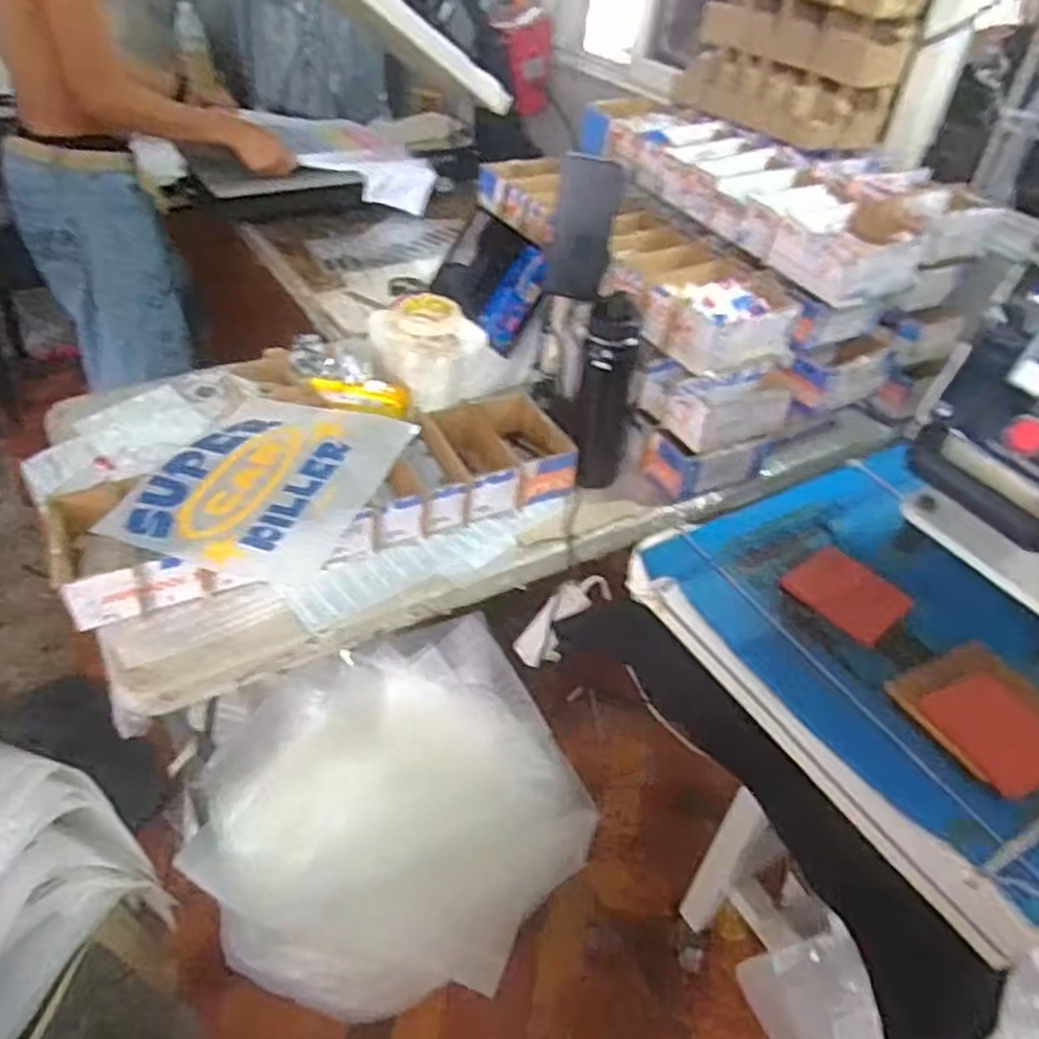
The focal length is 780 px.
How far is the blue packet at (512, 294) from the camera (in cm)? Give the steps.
Edge pixels: (542, 252), (489, 343)
True span ≈ 16.2 cm
Span in the image = √((542 − 489)² + (343 − 252)²) = 105 px
Depth = focal length × true span / span in the image = 780 × 16.2 / 105 = 120.3 cm
